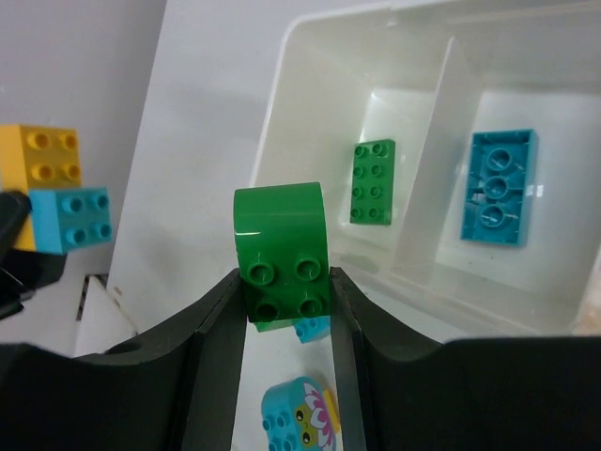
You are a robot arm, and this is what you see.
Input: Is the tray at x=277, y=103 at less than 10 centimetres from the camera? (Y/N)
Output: N
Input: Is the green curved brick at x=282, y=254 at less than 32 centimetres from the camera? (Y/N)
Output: Y
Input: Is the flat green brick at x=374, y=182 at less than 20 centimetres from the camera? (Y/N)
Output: N
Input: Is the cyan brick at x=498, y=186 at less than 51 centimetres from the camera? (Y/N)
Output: Y
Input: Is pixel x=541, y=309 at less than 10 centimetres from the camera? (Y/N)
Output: N
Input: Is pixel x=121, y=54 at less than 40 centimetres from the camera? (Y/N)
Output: N
